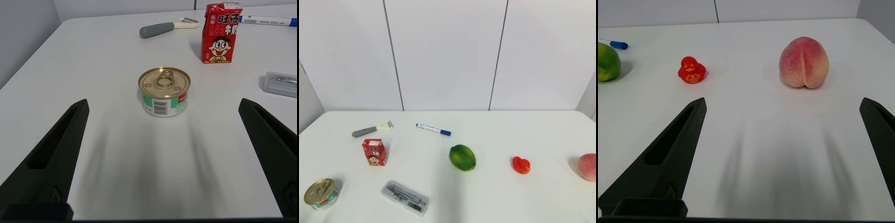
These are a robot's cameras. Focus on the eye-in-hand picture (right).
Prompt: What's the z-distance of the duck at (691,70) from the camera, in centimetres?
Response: 31.8cm

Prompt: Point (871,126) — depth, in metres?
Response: 0.108m

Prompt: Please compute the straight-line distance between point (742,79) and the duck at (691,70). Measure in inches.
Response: 3.2in

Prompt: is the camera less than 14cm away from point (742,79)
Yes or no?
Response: no

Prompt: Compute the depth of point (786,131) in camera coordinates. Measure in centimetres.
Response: 23.5cm

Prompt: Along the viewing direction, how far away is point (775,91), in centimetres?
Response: 30.1cm

